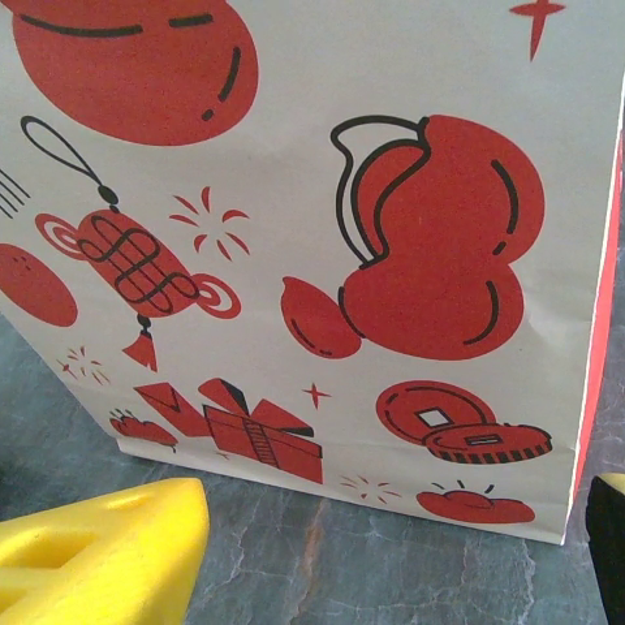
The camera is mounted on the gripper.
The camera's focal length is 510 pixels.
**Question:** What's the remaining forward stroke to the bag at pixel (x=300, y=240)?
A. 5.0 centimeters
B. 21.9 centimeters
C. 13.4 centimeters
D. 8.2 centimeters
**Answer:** A.

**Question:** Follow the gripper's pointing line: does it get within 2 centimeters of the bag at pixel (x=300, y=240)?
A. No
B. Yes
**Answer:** A.

